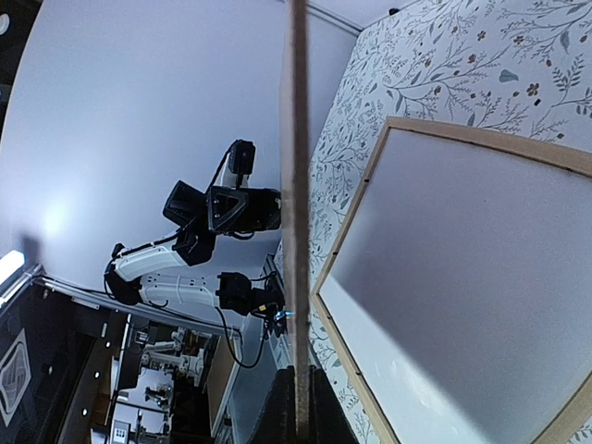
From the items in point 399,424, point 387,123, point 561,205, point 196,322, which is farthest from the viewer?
point 196,322

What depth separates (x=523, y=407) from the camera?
179 mm

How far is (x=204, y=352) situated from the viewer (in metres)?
1.439

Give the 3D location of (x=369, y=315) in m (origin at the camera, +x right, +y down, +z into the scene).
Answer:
(0.100, 0.133, 0.419)

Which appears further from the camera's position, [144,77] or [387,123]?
[144,77]

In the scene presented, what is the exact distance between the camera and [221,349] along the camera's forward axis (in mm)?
1192

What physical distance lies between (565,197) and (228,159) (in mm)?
464

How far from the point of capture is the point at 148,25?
67.3cm

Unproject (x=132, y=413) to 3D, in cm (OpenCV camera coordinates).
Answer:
(-197.8, 230.7, 294.0)

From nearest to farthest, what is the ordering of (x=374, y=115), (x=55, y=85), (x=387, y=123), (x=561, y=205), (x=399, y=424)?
1. (x=561, y=205)
2. (x=399, y=424)
3. (x=387, y=123)
4. (x=374, y=115)
5. (x=55, y=85)

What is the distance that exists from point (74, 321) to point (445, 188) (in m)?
1.210

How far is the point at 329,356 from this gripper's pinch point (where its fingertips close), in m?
0.424

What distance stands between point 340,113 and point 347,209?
0.292 meters

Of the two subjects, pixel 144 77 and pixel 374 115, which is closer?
pixel 374 115

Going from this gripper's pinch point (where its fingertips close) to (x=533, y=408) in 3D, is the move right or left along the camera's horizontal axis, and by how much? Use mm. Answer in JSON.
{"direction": "right", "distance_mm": 186}

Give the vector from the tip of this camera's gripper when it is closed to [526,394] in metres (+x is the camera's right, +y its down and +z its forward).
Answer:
(0.185, 0.089, 0.088)

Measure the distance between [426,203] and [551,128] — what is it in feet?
0.608

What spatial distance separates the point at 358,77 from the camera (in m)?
0.692

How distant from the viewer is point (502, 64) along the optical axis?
0.954 ft

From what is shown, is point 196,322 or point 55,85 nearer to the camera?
point 55,85

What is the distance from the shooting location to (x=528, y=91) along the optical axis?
0.252 metres

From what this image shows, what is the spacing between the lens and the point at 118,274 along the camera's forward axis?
60.4 centimetres

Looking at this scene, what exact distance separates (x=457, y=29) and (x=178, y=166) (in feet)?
2.379

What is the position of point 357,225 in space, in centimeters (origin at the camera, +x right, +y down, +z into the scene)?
(10.1, 0.8, 52.6)

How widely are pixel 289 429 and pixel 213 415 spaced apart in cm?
128.1

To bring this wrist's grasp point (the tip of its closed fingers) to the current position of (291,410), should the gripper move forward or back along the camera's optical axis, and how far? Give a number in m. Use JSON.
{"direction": "back", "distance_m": 0.024}

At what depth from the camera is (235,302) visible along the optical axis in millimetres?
694
